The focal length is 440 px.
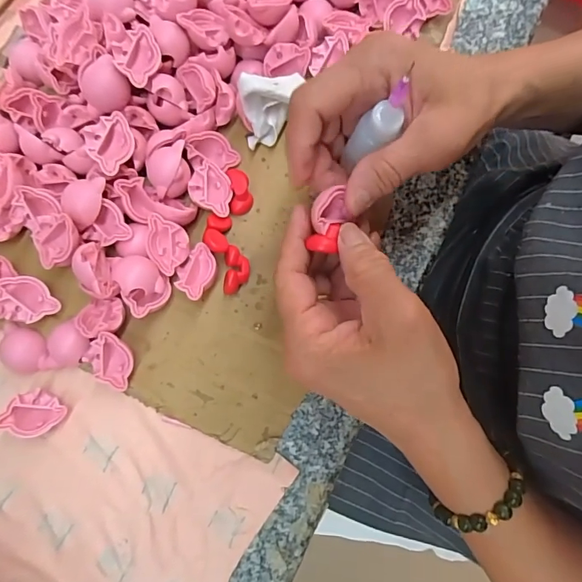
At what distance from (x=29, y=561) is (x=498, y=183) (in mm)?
458

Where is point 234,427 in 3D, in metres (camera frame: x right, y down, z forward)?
(-0.035, 0.084, 0.270)

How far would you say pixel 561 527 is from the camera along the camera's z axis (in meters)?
0.225

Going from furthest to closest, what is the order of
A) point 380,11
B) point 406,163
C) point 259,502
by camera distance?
point 380,11 → point 259,502 → point 406,163

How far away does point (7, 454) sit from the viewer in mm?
274

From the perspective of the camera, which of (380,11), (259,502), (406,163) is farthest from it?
(380,11)

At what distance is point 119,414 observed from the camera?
0.274m

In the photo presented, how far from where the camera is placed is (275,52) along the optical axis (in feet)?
0.954

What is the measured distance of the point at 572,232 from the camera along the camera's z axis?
0.224 m

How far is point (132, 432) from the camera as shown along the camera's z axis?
0.273m

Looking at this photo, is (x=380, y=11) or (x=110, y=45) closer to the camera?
(x=110, y=45)

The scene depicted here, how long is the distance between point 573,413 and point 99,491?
0.862 ft

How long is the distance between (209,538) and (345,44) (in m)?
0.331

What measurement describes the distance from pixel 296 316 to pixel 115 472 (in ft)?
0.533

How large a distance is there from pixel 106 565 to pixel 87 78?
0.295 metres

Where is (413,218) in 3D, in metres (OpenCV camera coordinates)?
(0.084, -0.049, 0.298)

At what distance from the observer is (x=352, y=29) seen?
30.6 cm

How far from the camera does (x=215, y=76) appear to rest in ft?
0.947

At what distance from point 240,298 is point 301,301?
8.3 centimetres

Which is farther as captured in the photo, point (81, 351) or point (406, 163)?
point (81, 351)

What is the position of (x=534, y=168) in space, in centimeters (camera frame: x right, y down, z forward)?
(22.7, -11.4, 40.6)

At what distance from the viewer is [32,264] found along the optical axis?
0.288m

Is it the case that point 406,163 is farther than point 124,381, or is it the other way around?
point 124,381
